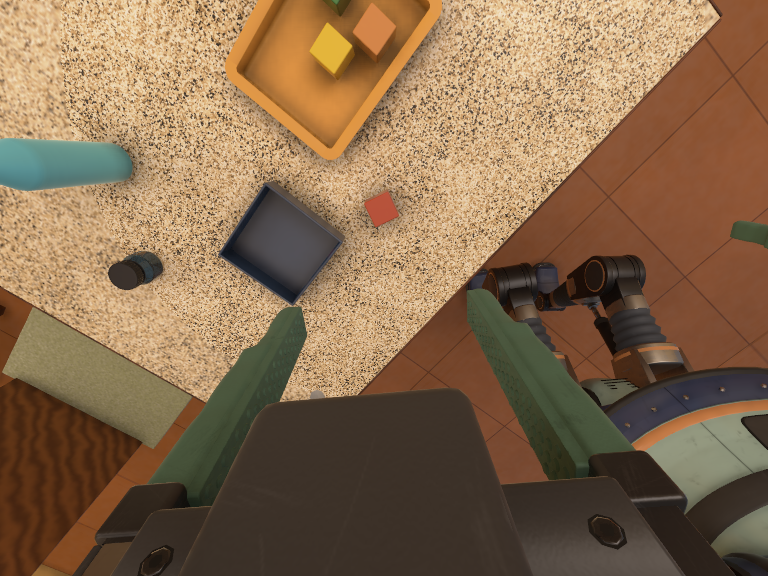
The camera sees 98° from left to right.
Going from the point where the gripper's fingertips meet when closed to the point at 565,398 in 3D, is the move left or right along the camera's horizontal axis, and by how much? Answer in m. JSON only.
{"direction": "right", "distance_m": 0.047}

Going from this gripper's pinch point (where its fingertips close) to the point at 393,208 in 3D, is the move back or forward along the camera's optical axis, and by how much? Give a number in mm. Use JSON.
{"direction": "forward", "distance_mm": 329}

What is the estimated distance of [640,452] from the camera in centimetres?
7.0

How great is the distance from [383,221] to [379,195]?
0.038m

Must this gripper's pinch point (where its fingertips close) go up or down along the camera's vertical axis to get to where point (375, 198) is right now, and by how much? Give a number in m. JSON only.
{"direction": "up", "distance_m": 0.144}

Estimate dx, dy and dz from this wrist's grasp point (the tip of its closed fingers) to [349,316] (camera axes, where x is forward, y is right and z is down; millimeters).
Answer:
(438, -63, 39)

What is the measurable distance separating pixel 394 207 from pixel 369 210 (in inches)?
1.47

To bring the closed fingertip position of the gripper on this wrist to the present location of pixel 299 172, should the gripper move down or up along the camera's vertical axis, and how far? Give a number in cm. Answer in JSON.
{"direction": "up", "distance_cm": 19.0}

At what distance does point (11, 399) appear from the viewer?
954 millimetres

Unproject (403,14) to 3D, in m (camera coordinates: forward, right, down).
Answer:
(0.442, 0.026, -0.359)

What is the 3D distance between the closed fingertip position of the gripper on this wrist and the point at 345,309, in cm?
44.0

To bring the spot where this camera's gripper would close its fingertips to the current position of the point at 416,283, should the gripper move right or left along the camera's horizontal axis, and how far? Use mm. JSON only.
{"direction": "right", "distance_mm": 56}

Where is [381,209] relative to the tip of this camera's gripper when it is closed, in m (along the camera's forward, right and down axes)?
(0.330, -0.004, -0.129)

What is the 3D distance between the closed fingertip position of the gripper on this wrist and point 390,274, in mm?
411

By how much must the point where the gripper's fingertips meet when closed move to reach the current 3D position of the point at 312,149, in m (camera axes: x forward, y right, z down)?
(0.336, -0.108, -0.220)

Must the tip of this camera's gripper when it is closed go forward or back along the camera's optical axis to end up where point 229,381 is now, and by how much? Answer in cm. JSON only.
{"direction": "back", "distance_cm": 5.7}

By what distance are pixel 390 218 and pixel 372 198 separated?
0.130ft

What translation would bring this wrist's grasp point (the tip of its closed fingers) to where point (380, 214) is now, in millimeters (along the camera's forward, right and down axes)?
(332, -6, -122)

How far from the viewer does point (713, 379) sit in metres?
0.483

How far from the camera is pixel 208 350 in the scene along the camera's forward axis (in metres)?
0.632
